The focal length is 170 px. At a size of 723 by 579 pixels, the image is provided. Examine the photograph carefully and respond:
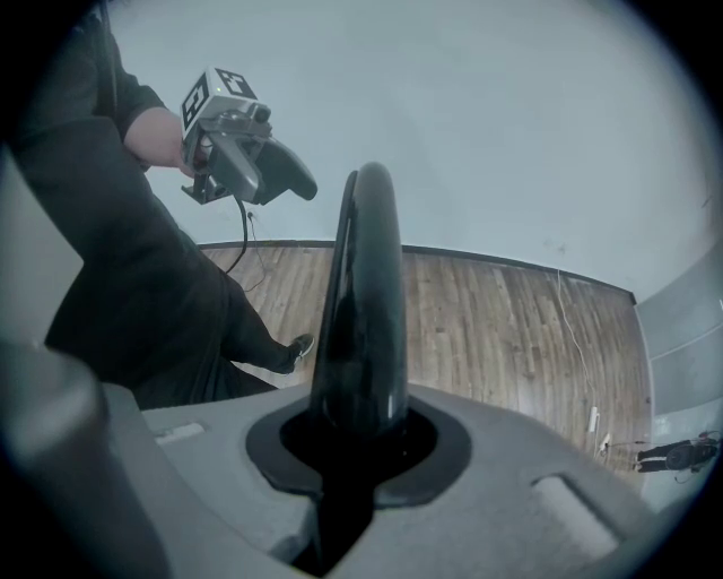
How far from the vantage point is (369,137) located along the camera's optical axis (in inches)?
24.24

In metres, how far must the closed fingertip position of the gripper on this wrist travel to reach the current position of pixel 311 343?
0.950

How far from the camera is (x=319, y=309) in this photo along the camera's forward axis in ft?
3.517

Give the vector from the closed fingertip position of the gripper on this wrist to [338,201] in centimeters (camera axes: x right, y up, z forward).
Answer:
(-13.2, 58.5, 83.8)

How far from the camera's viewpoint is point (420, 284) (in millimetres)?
1166

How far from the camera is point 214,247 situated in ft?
3.979

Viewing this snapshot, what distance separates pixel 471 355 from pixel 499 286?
65.4cm

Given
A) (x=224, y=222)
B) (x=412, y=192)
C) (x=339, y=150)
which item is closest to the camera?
(x=339, y=150)

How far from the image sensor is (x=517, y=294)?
113.3 cm

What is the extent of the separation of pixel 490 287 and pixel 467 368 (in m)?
0.671

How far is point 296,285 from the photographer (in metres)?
1.147

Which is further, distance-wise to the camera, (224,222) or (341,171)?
(224,222)

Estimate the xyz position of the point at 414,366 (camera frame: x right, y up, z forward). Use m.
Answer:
(0.303, -0.440, 0.921)

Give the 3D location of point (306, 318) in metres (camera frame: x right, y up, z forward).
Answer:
(-0.347, -0.172, 1.044)

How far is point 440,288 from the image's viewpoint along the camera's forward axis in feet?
3.778

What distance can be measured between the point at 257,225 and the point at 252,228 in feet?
0.188

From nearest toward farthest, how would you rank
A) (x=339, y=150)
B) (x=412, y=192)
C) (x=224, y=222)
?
(x=339, y=150) → (x=412, y=192) → (x=224, y=222)

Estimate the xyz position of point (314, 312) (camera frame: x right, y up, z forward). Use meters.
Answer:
(-0.300, -0.137, 1.061)

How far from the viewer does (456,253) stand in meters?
1.230

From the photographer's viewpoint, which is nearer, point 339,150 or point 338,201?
point 339,150

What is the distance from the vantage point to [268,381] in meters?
0.862

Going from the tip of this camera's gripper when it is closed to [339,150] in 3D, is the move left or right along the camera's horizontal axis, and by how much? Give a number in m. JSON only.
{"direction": "left", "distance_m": 0.099}

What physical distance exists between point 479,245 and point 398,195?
0.763 m

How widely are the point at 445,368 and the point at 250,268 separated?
1548 mm

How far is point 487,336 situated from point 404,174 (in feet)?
3.702

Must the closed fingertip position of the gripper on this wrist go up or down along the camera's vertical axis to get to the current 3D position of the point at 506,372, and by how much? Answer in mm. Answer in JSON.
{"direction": "down", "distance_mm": 490}
